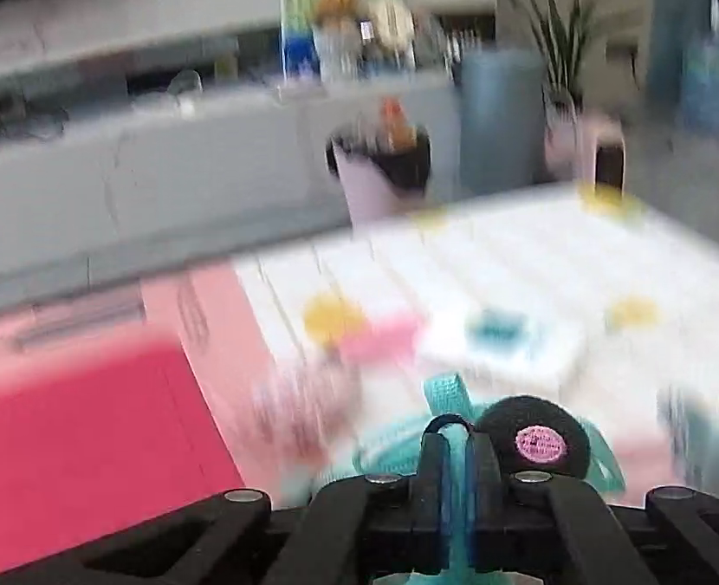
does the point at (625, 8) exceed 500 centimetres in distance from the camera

Nope

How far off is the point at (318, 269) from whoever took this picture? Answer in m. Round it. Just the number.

0.52

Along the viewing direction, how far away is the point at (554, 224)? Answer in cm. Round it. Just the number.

58

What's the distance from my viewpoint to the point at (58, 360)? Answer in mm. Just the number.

436

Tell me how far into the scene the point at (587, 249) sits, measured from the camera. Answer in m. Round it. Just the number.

0.53

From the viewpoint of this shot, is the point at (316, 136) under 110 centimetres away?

Nope

